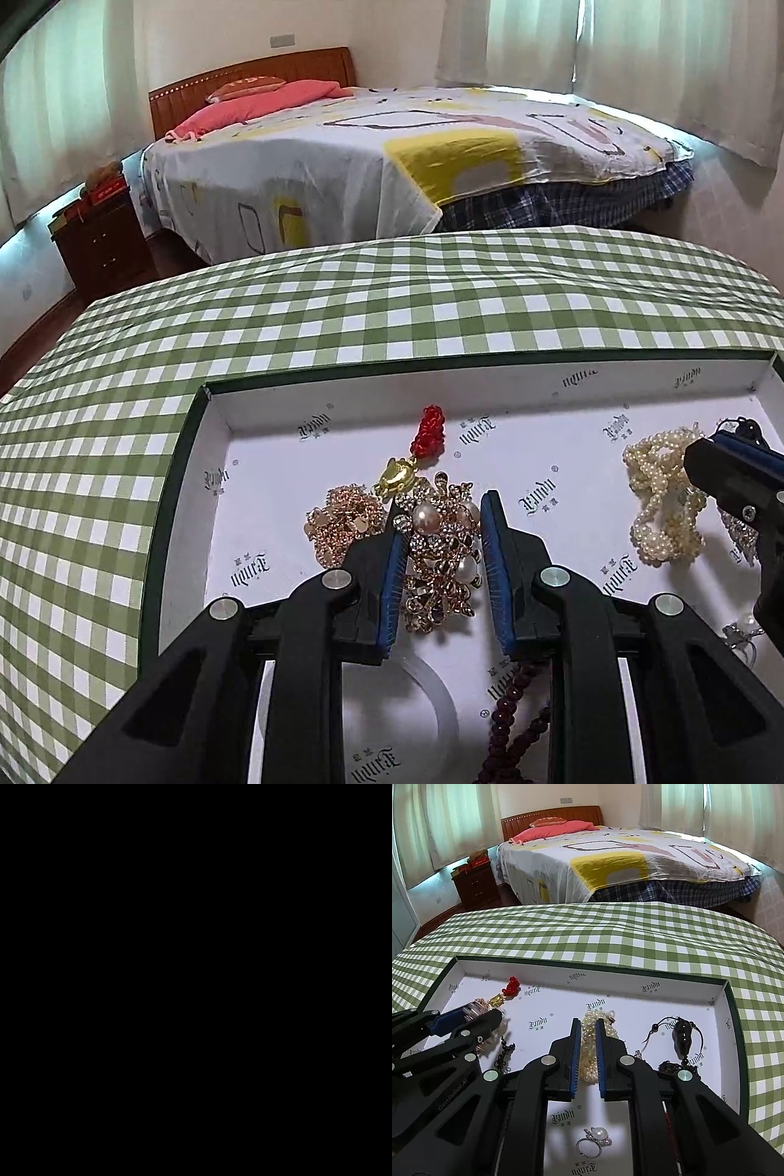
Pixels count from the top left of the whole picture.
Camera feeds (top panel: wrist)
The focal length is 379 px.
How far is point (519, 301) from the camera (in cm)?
22.9
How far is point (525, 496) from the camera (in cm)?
15.5
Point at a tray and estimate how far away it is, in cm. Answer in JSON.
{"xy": [185, 444], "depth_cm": 13.2}
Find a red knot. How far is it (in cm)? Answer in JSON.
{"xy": [431, 428], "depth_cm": 16.1}
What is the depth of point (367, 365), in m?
0.158
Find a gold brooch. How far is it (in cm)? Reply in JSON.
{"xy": [441, 554], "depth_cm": 10.7}
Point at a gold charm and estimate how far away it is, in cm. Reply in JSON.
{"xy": [396, 474], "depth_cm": 15.5}
